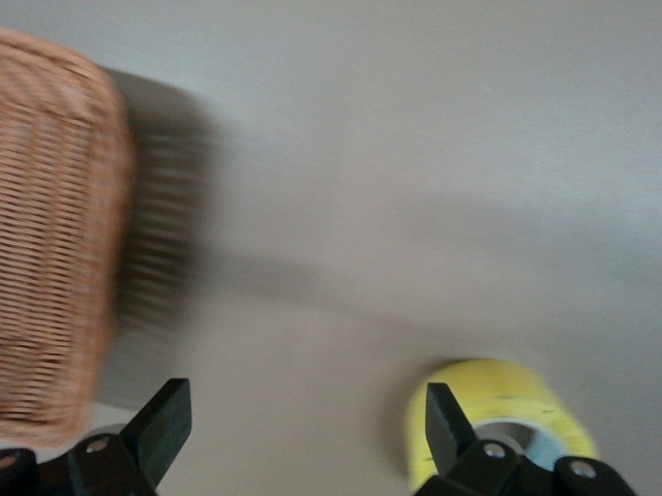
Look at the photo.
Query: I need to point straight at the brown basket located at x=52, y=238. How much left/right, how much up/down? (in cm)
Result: left 17.8 centimetres and up 6.3 centimetres
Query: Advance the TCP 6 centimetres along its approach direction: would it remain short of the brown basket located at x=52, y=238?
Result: yes
